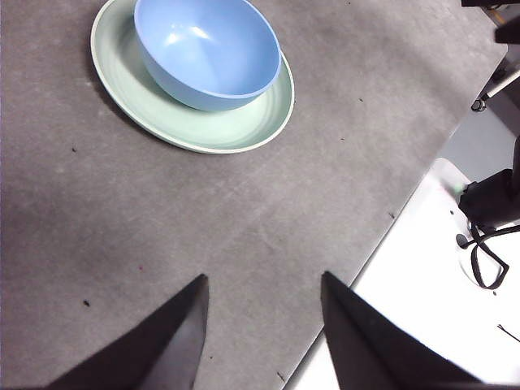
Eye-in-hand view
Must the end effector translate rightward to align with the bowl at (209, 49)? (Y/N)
N
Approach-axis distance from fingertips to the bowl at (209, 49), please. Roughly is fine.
13 inches
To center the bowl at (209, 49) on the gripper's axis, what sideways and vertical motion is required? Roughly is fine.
2 inches to the left, then 3 inches up
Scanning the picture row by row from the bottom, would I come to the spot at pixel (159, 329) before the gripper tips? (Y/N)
Y
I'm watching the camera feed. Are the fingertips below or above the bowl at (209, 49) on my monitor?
below
